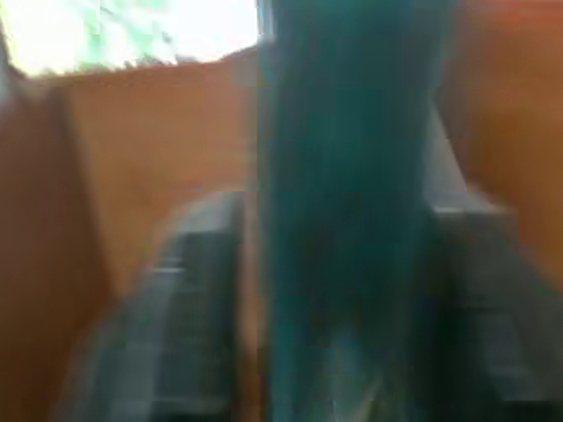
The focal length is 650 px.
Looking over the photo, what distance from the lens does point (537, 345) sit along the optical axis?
0.063 metres

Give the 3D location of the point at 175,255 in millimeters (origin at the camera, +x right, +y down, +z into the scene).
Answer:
(-12, 5, 76)

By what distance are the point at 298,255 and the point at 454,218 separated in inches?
0.74

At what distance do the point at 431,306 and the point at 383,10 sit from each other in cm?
3.4

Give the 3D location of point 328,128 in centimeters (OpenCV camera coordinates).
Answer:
(0.5, -0.8, 6.5)

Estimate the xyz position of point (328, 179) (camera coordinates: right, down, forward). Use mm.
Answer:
(5, -3, 67)

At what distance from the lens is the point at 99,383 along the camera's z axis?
62 millimetres

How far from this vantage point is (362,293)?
0.237 feet

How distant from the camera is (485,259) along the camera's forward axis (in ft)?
0.229

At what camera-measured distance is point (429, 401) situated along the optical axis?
0.079m

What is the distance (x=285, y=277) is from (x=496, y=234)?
2.4 centimetres

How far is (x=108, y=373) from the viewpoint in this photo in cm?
6.2

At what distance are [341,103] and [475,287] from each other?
0.023 meters

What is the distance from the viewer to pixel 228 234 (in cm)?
7.9

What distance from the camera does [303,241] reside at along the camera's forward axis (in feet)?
0.231

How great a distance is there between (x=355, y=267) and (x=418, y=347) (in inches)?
0.53

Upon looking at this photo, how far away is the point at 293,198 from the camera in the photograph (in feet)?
0.227
